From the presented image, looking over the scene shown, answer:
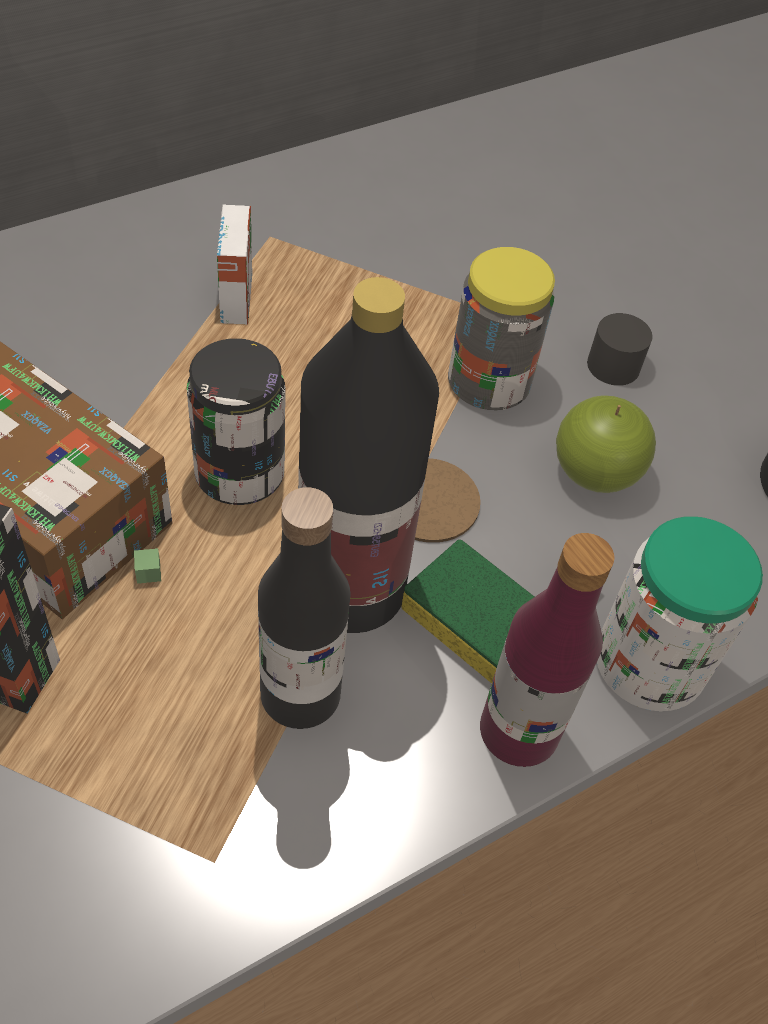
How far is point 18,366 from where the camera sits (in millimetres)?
896

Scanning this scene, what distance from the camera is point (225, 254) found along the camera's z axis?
99.9 centimetres

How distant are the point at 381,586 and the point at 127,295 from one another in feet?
1.43

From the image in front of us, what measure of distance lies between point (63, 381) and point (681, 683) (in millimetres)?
588

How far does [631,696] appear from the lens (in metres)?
0.85

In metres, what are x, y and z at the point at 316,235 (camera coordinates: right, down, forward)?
(-0.069, -0.282, 1.151)

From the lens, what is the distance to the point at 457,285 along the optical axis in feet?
3.68

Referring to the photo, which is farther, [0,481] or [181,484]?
[181,484]

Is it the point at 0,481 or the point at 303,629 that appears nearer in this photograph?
the point at 303,629

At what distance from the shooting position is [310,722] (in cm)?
82.0

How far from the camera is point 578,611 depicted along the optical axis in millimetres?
676

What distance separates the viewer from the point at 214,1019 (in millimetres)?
1506

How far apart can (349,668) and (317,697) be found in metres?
0.07

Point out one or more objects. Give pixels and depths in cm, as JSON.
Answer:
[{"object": "cube", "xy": [147, 566], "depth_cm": 87.7}, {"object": "jar", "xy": [678, 612], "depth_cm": 75.4}]

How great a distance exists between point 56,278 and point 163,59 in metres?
0.25

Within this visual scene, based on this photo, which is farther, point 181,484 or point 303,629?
point 181,484

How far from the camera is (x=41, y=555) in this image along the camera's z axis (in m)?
0.80

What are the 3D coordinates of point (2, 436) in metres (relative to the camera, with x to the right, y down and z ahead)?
(-0.288, -0.057, 0.853)
